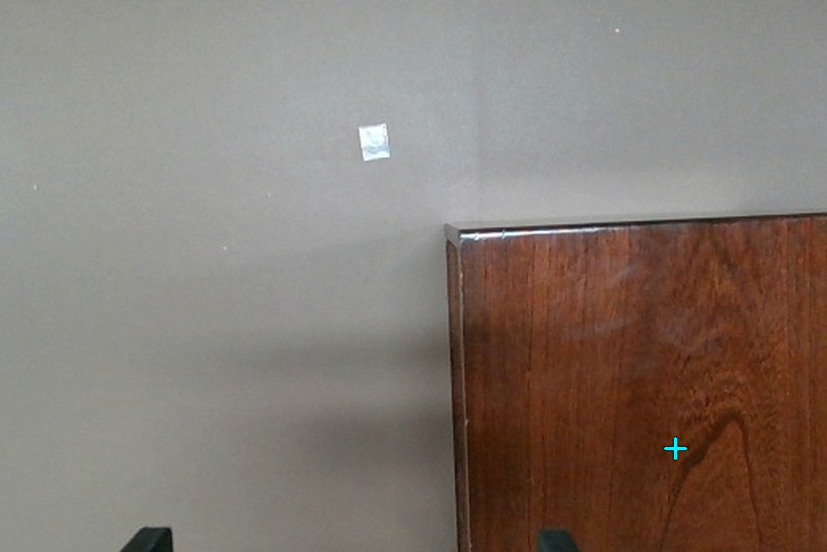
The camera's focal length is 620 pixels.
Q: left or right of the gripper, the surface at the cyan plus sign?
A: Right.
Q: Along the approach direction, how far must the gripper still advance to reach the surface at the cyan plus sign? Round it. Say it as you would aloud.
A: Twenty centimetres.
